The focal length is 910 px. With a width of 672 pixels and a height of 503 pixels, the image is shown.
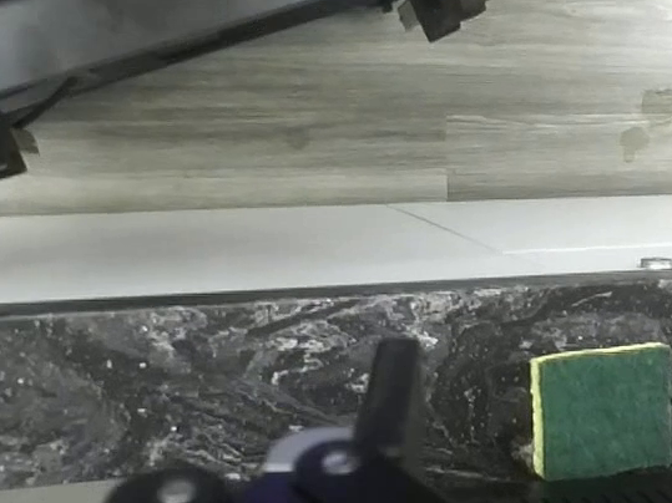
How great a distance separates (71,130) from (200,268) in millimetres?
784

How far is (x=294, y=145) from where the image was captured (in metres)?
1.336

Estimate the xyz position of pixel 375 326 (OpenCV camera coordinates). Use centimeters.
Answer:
(2.1, 4.0, 48.4)

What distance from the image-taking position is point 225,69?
131.2 cm

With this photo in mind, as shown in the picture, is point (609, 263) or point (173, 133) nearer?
point (609, 263)

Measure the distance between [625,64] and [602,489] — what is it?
1066 mm

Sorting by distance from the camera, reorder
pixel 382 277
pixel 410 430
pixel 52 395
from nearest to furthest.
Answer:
1. pixel 410 430
2. pixel 52 395
3. pixel 382 277

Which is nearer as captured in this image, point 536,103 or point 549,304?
point 549,304

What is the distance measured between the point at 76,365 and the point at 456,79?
981 mm

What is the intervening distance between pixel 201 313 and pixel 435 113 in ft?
3.069

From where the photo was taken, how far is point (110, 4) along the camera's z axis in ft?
1.506

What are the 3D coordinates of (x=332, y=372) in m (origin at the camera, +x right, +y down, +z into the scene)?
(-0.001, 0.063, 0.484)

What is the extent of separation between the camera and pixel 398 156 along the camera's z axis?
1.355 meters

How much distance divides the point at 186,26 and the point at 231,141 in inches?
34.03

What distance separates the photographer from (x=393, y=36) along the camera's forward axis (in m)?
1.331

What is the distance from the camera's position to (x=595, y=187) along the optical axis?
1396mm

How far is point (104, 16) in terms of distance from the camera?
0.460 m

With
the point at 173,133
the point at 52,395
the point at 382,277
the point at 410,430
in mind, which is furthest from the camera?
the point at 173,133

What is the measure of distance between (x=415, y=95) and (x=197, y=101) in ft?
0.996

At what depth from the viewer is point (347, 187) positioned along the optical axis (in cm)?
135.2

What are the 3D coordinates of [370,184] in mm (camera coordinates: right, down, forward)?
(53, -98, 1356)

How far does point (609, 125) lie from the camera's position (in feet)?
4.543
